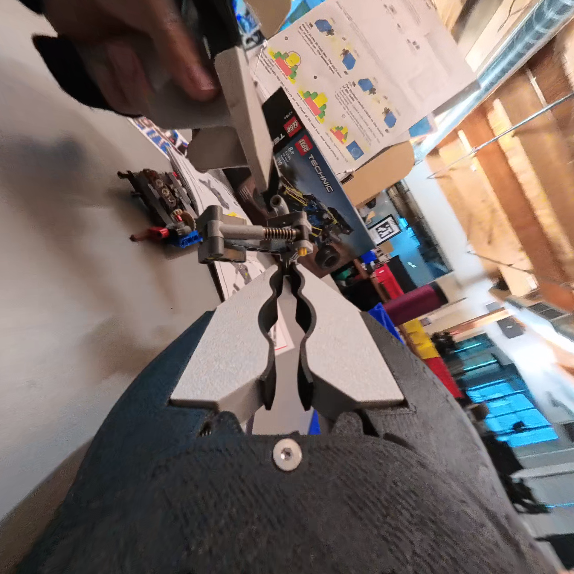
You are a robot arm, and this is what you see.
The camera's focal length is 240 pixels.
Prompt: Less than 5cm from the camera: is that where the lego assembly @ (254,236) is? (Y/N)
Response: N.

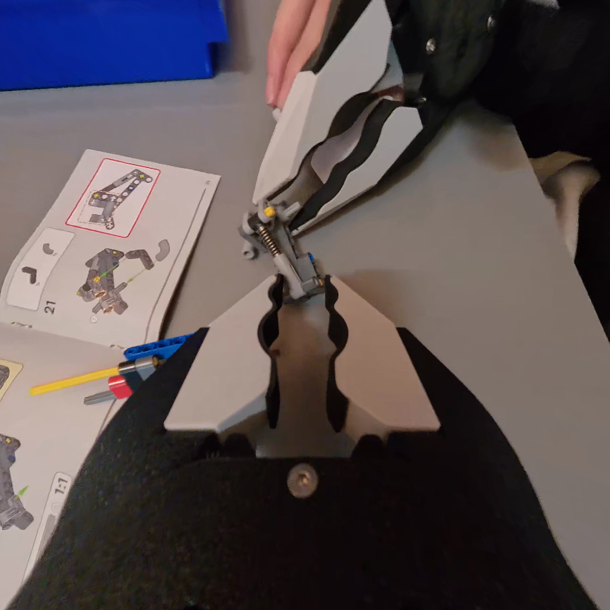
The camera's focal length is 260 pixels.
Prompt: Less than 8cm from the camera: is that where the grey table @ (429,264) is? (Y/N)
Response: N.

